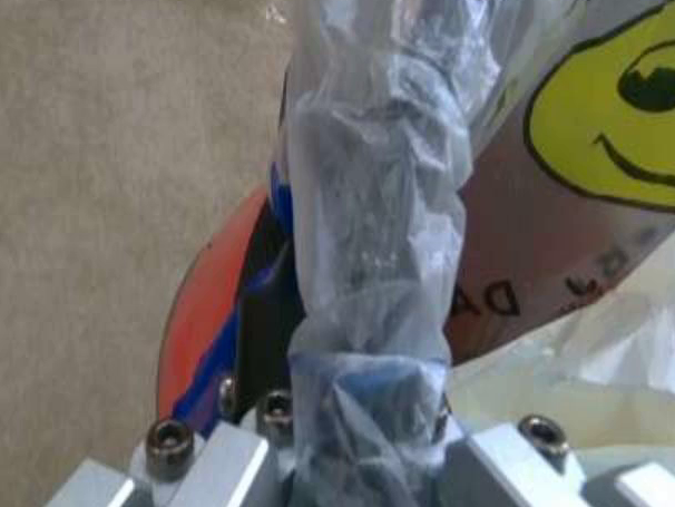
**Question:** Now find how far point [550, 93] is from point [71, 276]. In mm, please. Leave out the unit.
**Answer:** 462

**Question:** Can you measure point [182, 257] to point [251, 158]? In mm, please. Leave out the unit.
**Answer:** 165

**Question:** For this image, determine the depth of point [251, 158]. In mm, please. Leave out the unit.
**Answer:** 700

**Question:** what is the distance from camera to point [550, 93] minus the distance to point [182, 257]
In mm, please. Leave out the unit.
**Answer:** -384

